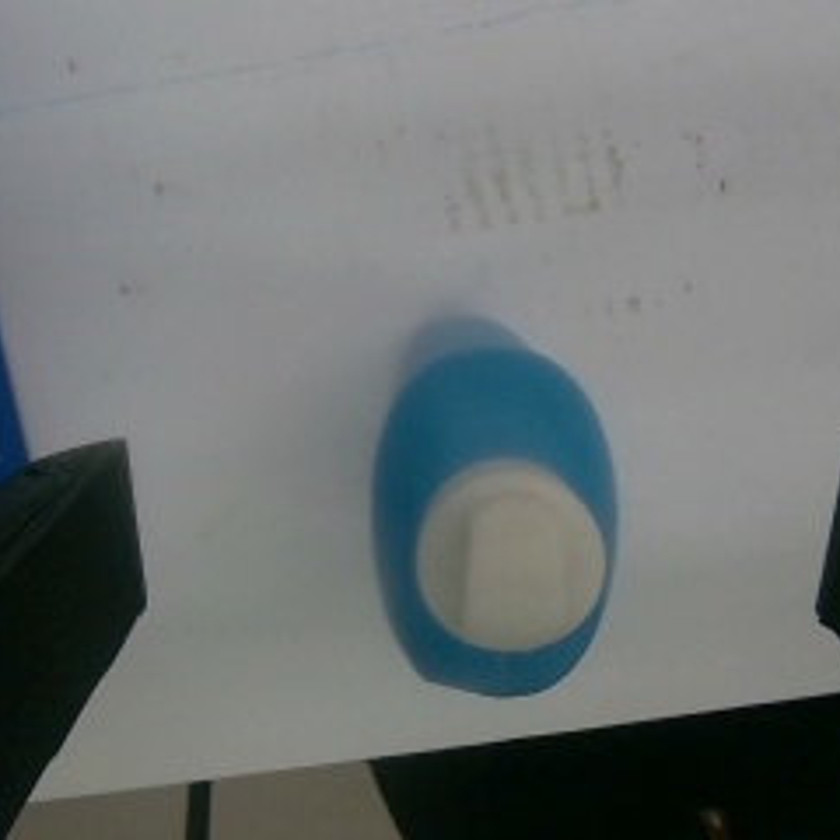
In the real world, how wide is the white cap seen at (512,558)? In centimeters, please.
About 3.3 centimeters, judging by the image.

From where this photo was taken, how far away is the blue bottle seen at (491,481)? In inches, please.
About 5.1 inches.

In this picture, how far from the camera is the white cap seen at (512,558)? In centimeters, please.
12.5 centimeters.

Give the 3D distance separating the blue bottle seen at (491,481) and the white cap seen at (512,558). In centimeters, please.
It's about 1.4 centimeters.

